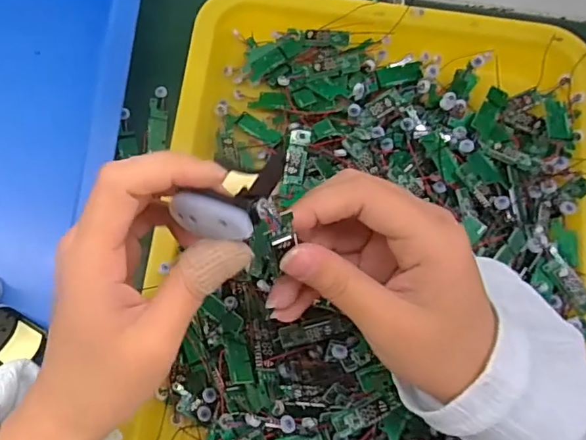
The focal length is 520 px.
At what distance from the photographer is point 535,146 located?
0.367 meters

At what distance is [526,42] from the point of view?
37.3 cm

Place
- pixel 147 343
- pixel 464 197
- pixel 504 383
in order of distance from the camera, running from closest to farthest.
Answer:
pixel 147 343
pixel 504 383
pixel 464 197

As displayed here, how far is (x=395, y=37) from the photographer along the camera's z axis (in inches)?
14.57

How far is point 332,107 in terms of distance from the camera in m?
0.355

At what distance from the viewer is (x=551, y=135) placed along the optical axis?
14.17 inches

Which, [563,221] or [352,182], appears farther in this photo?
[563,221]

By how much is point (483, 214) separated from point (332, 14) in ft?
0.534

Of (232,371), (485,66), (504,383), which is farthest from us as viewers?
(485,66)

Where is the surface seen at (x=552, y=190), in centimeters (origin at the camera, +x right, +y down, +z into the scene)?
(15.2, -1.9, 35.2)

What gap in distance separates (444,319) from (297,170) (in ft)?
0.483

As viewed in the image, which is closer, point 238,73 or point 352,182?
point 352,182

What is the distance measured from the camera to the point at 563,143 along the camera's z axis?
35.4 centimetres

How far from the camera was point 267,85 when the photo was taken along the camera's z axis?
35.9 cm

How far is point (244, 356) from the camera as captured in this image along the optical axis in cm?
28.7

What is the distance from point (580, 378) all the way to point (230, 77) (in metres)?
0.256

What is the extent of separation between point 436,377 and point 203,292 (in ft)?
0.320

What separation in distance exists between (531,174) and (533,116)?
5.0 centimetres

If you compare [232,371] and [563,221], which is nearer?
[232,371]

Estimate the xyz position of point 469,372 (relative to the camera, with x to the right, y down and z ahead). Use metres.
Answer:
(0.065, 0.058, 0.221)

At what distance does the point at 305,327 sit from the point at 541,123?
0.203 meters

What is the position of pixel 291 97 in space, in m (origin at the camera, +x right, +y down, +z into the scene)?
(-0.004, -0.083, 0.354)

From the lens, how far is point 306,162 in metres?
0.340
